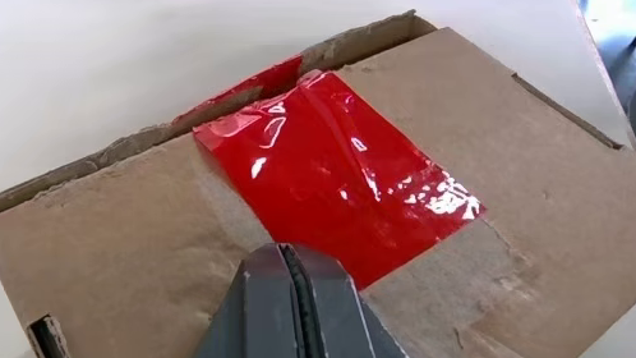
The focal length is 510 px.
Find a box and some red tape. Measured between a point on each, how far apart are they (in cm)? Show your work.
Box: at (116, 248), depth: about 10.5 cm
Red tape: at (335, 183), depth: about 11.8 cm
Offset in the image plane: about 5.0 cm
Depth offset = 11.8 - 10.5 = 1.3 cm
Distance = sqrt(offset in the image plane^2 + depth offset^2) = sqrt(5.0^2 + 1.3^2) = 5.2 cm
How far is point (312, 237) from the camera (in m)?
0.110
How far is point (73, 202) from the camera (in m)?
0.112
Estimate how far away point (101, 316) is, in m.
0.097
